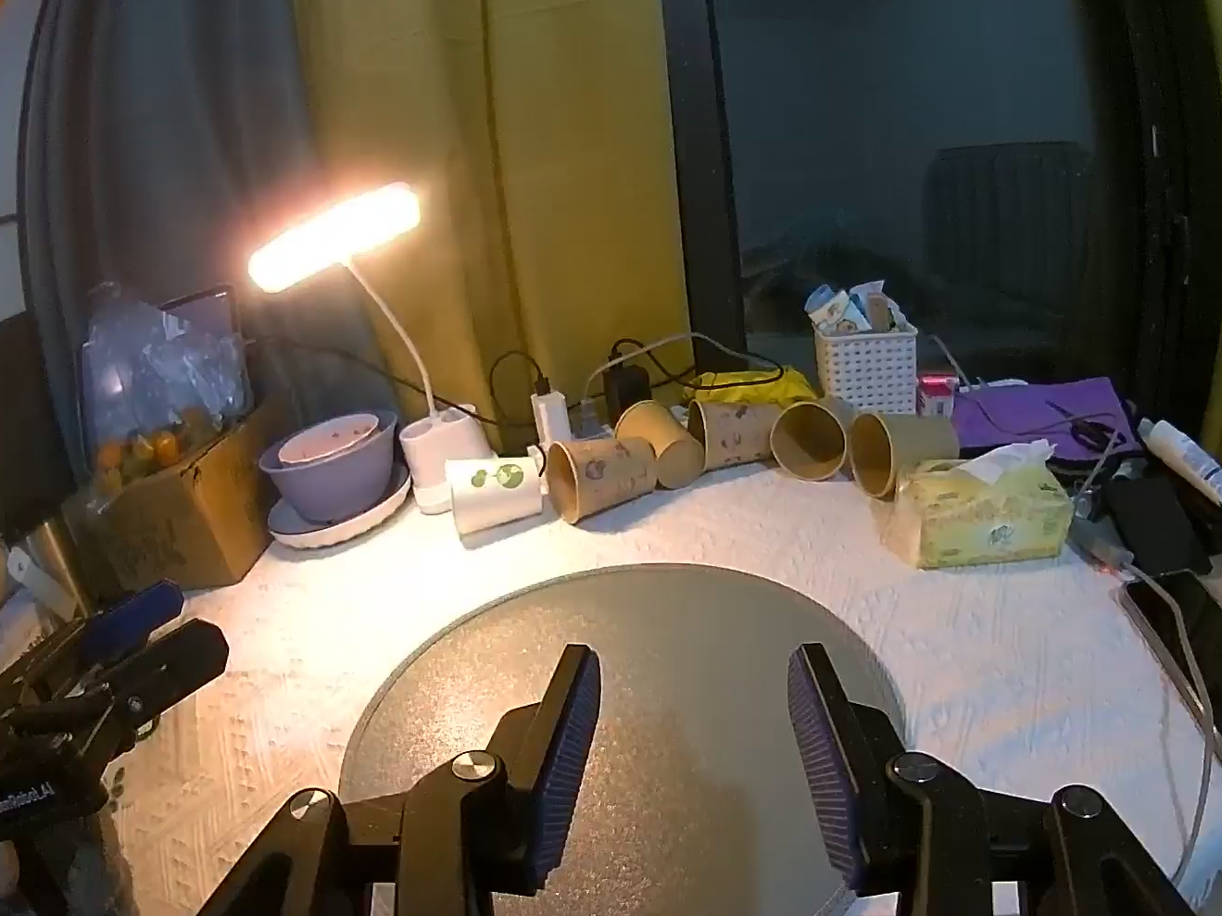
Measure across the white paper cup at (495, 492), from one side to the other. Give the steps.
Actual span ~ 5.8 cm
Opposite edges: (488, 459), (502, 523)
Span in the image = sqrt((502 - 488)**2 + (523 - 459)**2) = 66 px
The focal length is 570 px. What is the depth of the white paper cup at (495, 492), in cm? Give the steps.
Depth = focal length * actual span / span in the image = 570 * 5.8 / 66 = 50.1 cm
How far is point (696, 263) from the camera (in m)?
0.598
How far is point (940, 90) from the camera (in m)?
0.587
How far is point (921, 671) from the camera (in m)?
0.299
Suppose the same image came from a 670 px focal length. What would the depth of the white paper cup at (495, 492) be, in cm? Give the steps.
Depth = focal length * actual span / span in the image = 670 * 5.8 / 66 = 58.9 cm
